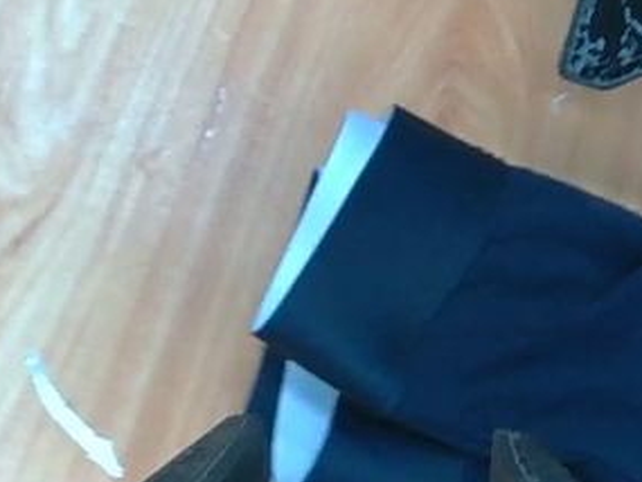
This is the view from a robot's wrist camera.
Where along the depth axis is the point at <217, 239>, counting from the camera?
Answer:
9.1 inches
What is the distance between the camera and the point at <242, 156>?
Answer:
9.3 inches
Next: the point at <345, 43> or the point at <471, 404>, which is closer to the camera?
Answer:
the point at <471, 404>
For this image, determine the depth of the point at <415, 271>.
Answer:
7.8 inches
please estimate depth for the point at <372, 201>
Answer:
7.8 inches
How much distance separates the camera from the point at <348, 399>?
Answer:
7.6 inches
